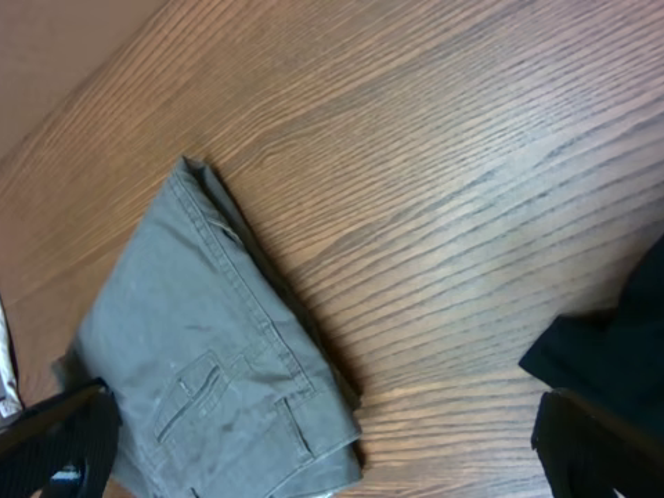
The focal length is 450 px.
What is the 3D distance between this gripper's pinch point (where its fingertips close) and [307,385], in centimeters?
24.8

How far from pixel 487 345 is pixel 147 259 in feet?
0.952

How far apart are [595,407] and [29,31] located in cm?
45.7

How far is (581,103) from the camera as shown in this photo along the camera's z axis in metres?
0.259

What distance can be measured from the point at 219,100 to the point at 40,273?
0.327 m

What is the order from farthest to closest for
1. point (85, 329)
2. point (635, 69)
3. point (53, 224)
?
point (53, 224) > point (85, 329) > point (635, 69)

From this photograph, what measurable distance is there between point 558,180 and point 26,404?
2.135 ft

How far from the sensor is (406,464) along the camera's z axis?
33.2cm

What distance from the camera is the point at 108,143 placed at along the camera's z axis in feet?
1.467

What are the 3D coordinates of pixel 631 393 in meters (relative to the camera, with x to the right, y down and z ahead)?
(0.166, 0.080, 0.249)

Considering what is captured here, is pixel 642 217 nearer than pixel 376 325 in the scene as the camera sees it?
Yes

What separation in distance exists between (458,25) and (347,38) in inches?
3.08

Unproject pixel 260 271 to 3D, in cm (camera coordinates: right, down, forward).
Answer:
(-5.6, 1.8, 35.1)

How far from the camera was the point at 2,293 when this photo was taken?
1.864 feet

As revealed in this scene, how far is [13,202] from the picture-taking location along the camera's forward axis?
53.5 cm

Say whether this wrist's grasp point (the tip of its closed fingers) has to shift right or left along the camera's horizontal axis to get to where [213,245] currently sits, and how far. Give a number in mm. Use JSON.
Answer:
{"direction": "left", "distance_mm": 93}

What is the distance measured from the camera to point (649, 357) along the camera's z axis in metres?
0.239

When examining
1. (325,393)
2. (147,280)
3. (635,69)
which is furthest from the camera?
(147,280)

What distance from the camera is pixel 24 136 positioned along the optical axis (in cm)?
50.5

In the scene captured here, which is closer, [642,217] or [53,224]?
[642,217]

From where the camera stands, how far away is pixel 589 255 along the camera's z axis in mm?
265

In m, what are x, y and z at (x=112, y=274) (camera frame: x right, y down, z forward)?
(-0.211, 0.025, 0.428)

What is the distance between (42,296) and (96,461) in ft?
1.745

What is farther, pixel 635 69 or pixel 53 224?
pixel 53 224

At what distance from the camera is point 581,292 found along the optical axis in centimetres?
26.9

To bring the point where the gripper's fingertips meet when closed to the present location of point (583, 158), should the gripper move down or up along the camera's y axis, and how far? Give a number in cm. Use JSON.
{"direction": "up", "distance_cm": 8.7}

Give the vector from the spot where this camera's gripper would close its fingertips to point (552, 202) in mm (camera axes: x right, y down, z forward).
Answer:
(135, -63, 177)
